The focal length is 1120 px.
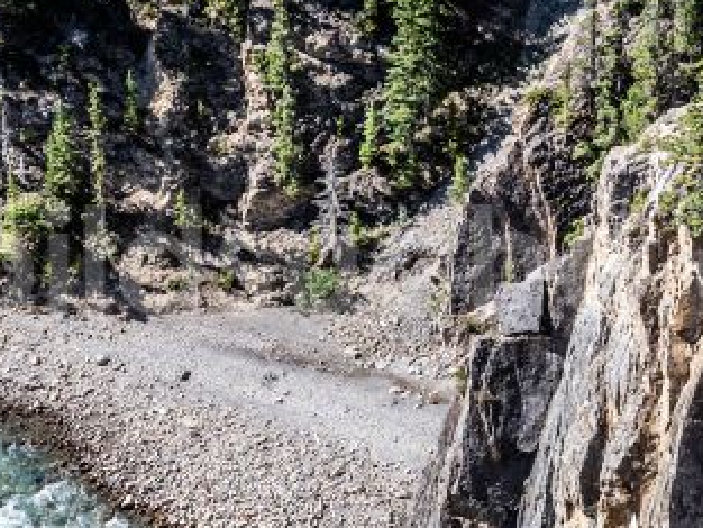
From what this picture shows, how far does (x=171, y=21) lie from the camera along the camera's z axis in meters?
79.1

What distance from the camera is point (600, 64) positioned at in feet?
219

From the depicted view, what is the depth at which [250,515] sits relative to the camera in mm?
51727

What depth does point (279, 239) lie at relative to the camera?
7184cm

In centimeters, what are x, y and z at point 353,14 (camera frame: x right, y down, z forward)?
(22, -1730, 7910)

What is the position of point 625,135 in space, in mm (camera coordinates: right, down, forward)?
(15264, -7064, 62367)

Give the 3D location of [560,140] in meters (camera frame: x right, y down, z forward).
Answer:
(11.95, -6.99, 64.07)

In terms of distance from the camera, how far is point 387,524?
50.8 meters

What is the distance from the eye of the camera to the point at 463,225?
206 feet

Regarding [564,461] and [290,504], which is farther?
[290,504]

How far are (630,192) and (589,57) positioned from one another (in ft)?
104

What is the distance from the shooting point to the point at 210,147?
75.9 metres

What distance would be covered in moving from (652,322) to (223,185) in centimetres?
4475

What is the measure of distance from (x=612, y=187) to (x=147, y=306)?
123ft

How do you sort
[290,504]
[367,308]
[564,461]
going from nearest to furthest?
1. [564,461]
2. [290,504]
3. [367,308]

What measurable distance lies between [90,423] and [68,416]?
1.56 m

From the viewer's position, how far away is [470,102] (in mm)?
74537

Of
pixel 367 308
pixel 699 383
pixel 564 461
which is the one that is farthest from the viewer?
pixel 367 308

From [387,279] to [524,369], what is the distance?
2692 centimetres

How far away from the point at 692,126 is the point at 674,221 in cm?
289

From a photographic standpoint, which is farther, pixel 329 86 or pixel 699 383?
pixel 329 86

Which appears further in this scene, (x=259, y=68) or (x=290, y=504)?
(x=259, y=68)

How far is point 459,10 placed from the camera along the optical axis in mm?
78941
